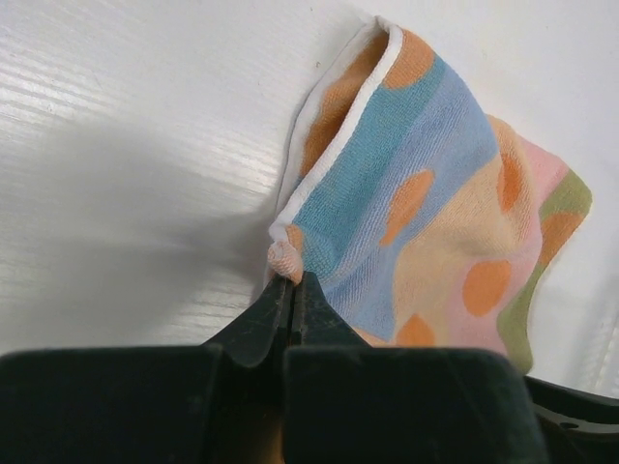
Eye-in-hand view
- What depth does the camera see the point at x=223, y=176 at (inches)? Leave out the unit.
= 6.2
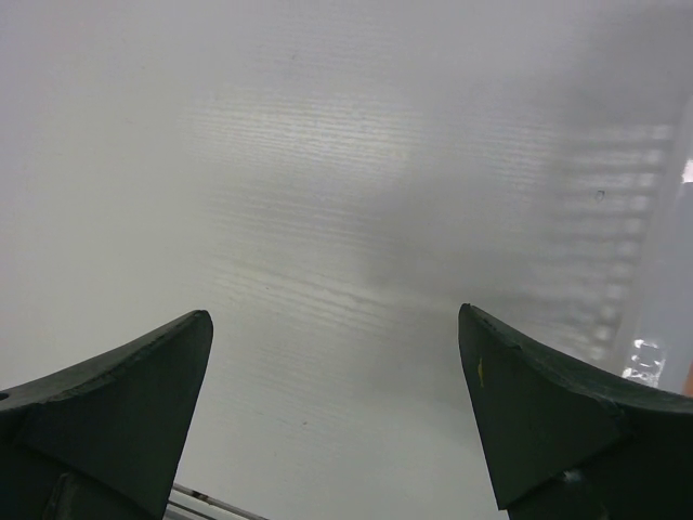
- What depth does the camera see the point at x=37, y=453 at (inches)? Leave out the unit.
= 2.6
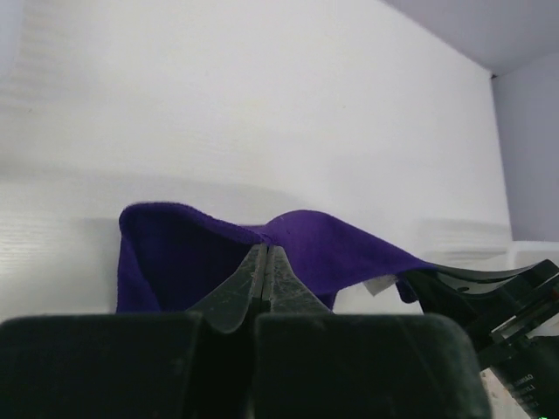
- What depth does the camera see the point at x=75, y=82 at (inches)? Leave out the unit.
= 9.8
